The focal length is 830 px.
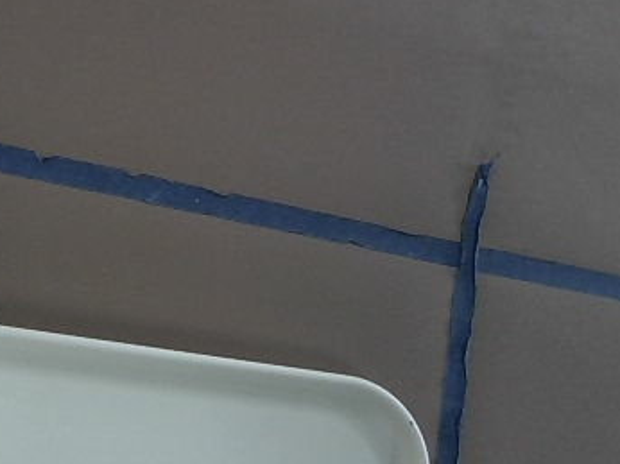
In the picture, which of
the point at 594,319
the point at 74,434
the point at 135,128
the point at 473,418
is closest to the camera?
the point at 74,434

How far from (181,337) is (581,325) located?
0.163 metres

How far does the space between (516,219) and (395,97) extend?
69mm

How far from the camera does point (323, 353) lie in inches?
12.09

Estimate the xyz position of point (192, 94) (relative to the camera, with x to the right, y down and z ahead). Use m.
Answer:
(-0.043, -0.051, 0.303)

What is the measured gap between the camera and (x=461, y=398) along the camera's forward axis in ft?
1.063

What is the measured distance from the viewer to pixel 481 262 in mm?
334

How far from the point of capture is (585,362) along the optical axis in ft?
1.129

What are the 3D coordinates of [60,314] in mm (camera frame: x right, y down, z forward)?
(-85, 28, 277)

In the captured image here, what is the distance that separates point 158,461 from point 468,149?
0.169 m

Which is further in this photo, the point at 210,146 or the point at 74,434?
the point at 210,146

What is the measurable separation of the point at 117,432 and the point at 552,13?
24.5 centimetres

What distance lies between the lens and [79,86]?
289 mm

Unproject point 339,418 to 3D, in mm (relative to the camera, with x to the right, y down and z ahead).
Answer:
(10, 67, 303)

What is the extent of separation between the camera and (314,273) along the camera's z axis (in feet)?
1.017

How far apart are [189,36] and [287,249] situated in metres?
0.087

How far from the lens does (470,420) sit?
0.324m

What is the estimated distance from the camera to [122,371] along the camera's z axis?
0.914ft

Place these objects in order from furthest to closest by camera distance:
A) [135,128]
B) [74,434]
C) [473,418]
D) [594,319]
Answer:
[594,319], [473,418], [135,128], [74,434]

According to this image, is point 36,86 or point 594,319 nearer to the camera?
point 36,86

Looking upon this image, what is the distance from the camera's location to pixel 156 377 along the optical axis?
282 mm

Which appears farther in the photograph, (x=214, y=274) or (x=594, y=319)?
(x=594, y=319)

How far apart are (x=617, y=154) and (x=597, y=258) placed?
0.046 m
